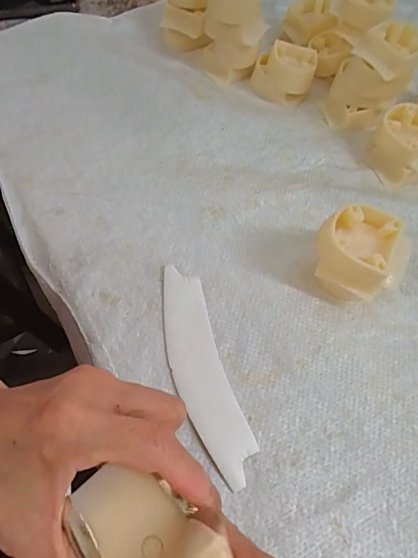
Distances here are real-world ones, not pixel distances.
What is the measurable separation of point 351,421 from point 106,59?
414 millimetres

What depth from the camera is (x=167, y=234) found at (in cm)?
33.3

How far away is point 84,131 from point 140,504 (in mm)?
330

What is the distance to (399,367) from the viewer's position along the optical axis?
0.942 feet

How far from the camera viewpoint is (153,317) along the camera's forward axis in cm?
29.8

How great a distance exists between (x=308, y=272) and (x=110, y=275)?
155 millimetres

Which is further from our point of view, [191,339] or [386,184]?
[386,184]

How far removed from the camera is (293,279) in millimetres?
316

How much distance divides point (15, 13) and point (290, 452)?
54.2cm

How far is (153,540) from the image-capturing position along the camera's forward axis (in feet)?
0.56

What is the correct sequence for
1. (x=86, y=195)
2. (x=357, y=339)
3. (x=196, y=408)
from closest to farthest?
(x=196, y=408) → (x=357, y=339) → (x=86, y=195)

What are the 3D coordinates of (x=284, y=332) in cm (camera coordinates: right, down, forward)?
(5.5, 3.9, 29.6)

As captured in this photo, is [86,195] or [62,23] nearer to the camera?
[86,195]

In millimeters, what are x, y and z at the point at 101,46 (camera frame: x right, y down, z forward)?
(-117, -251, 435)

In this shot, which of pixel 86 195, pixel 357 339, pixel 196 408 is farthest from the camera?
pixel 86 195

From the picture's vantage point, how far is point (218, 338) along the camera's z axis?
291 millimetres

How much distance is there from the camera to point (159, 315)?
29.8 centimetres

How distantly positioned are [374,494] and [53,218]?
1.008 ft

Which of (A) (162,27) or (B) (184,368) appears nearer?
(B) (184,368)

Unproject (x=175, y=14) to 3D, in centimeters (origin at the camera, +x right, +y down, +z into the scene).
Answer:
(-3.6, -28.6, 43.6)

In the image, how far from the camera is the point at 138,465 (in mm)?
163

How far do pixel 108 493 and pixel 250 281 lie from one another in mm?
183

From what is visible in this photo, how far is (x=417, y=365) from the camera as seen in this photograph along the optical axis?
11.39 inches
